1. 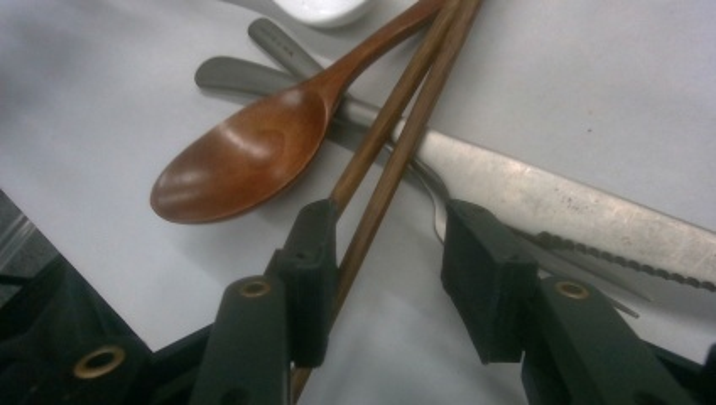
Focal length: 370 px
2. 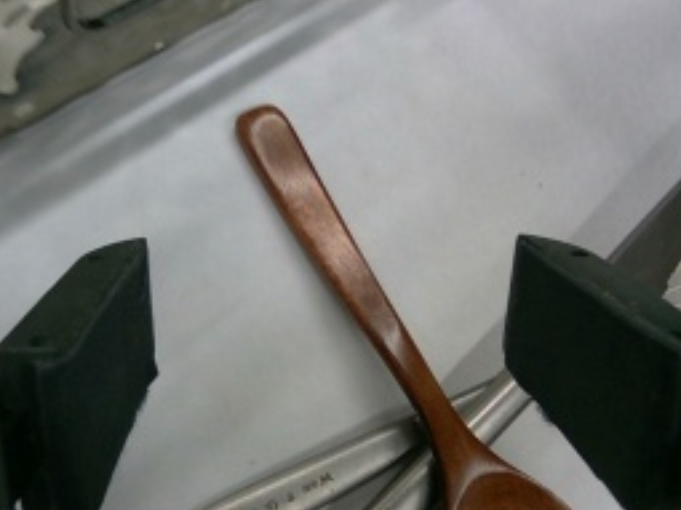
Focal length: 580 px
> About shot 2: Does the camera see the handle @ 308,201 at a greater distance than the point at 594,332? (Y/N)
Y
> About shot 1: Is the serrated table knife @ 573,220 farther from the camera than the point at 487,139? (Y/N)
N
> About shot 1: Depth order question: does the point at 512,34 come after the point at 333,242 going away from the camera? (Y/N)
Y
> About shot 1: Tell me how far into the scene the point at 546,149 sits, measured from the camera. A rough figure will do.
The camera is separated from the point at 546,149 by 5 in.
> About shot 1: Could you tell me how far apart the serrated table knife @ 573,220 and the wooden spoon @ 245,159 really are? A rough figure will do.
In the real scene, the serrated table knife @ 573,220 and the wooden spoon @ 245,159 are separated by 4 in, point to point.
